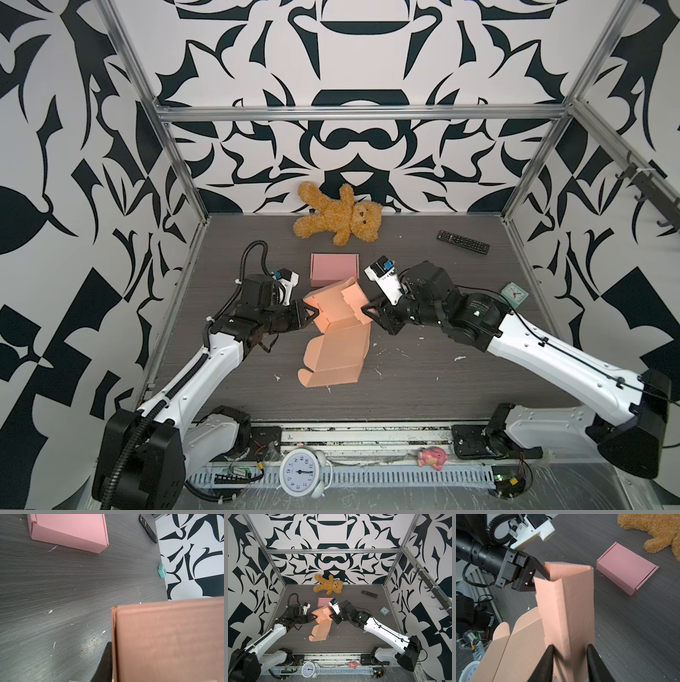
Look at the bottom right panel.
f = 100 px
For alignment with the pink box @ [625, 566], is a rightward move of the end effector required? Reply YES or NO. YES
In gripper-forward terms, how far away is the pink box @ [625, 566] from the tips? 0.265 metres
